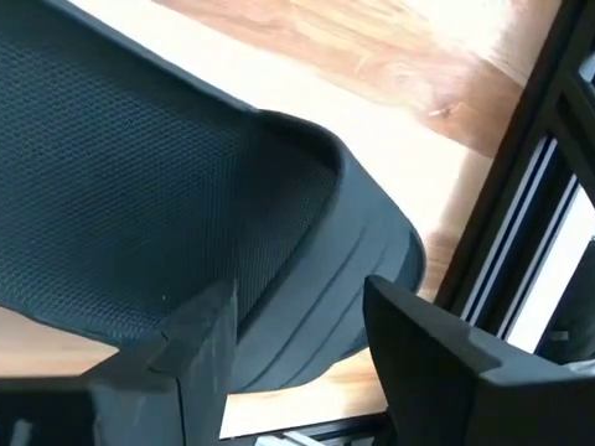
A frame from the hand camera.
is the camera less than 22 cm away from the point at 46,317
Yes
What's the depth to the point at 362,78?
I'd say 17.7 cm.
Estimate depth: the point at 557,129.
It's roughly 23.0 cm from the lens.
how about the point at 253,325, is it farther than 5.3 cm from the camera
Yes
